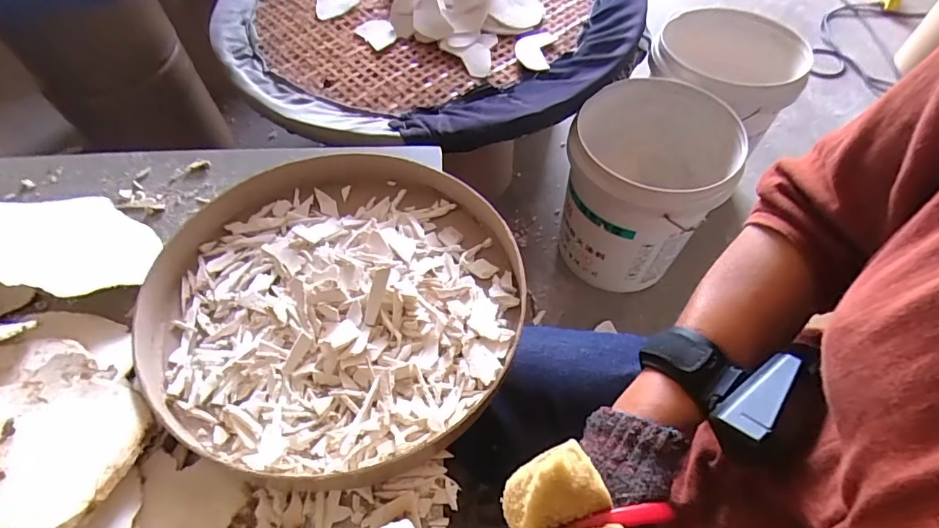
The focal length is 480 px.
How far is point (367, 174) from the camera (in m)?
0.392
